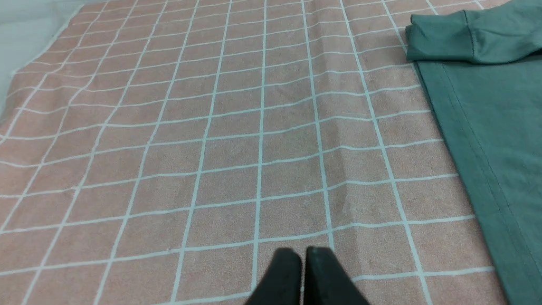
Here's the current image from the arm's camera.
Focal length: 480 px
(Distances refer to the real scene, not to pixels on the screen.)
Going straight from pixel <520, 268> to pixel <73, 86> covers 0.455 m.
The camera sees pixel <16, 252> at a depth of 0.331 m.
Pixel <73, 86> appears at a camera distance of 0.519 m.
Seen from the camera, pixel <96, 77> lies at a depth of 0.529 m.
